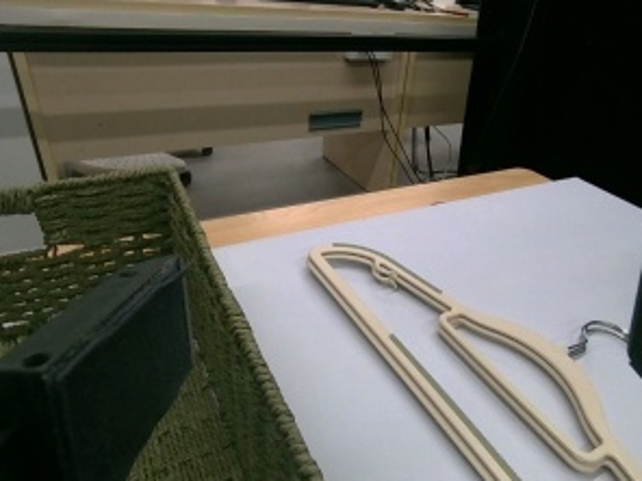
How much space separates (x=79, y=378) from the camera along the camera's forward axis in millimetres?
63

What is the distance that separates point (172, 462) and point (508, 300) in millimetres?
317

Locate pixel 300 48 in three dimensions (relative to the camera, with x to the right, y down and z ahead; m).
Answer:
(-0.047, -0.465, 1.150)

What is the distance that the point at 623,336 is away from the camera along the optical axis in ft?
1.29

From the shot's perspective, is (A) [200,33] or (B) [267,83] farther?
(B) [267,83]

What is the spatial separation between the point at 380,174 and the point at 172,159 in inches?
33.33

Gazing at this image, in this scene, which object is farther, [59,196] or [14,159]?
[14,159]

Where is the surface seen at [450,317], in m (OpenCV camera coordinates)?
(0.112, 0.067, 0.400)

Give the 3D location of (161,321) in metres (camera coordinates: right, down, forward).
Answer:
(-0.028, 0.014, 0.084)

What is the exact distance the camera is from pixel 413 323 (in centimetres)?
40.2

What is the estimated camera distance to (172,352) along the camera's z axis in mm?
88

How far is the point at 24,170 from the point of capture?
1.31 metres

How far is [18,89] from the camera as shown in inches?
48.09

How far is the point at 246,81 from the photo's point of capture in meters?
1.48

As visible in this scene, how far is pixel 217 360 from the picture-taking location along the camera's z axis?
277mm

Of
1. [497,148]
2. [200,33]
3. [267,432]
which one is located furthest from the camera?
[497,148]

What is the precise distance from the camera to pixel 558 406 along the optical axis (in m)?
0.33

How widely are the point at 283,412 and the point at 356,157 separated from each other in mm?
1943

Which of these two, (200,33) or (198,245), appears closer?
(198,245)

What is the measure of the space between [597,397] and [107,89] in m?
1.38

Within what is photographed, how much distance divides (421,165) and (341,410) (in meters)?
1.88

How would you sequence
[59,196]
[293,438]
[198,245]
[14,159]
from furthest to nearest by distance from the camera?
[14,159] → [59,196] → [198,245] → [293,438]

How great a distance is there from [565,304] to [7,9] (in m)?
1.30
